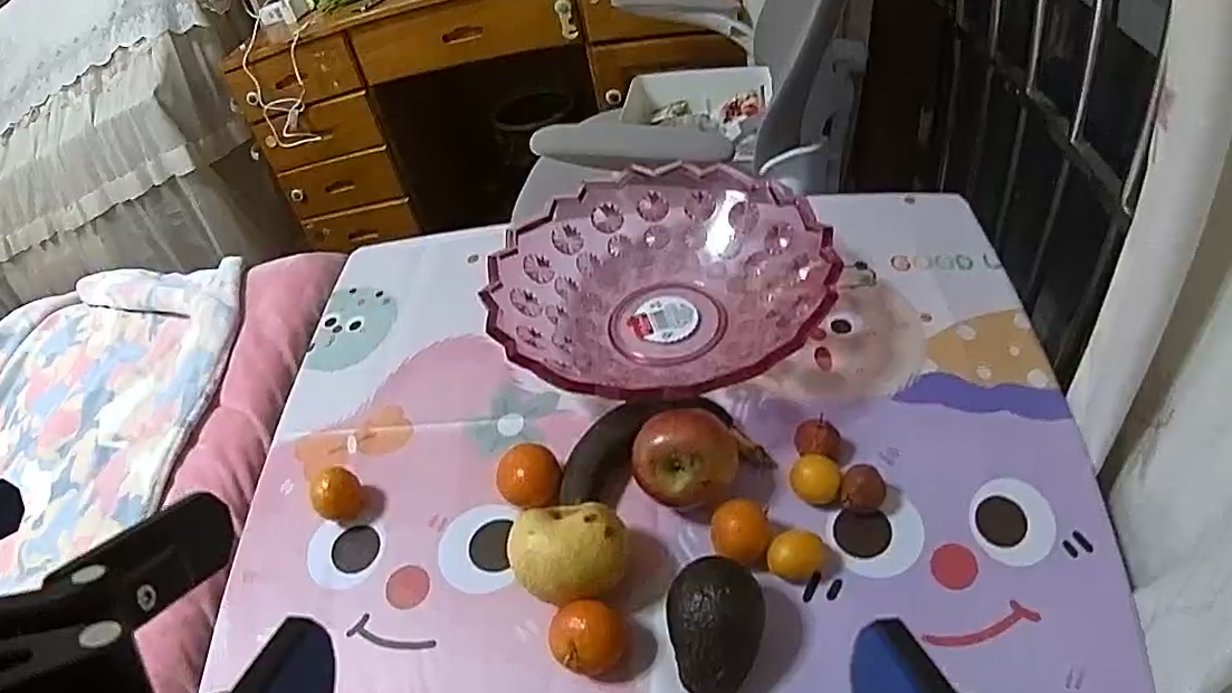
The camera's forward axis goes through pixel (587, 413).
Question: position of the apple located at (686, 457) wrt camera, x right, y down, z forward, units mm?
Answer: (57, 15, 418)

